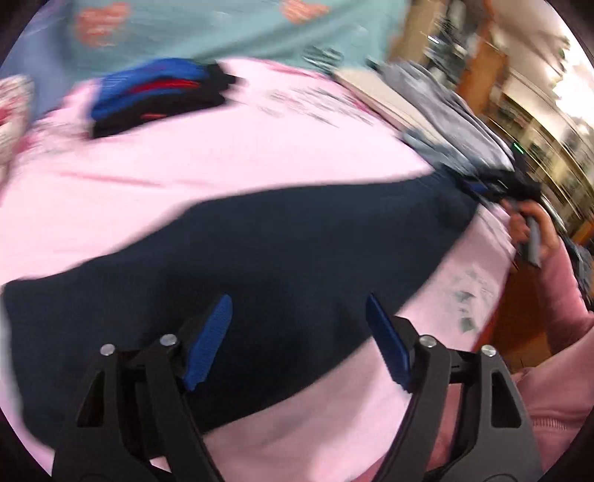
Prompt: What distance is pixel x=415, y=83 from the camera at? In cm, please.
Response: 54.5 cm.

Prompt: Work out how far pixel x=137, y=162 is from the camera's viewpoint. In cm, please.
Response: 23.4 cm.

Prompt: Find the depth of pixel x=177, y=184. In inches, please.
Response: 9.0 in.

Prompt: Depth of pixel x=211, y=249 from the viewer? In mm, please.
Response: 171 mm.

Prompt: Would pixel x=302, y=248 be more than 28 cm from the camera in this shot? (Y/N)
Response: N.

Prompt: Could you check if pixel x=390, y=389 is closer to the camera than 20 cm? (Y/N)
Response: Y.

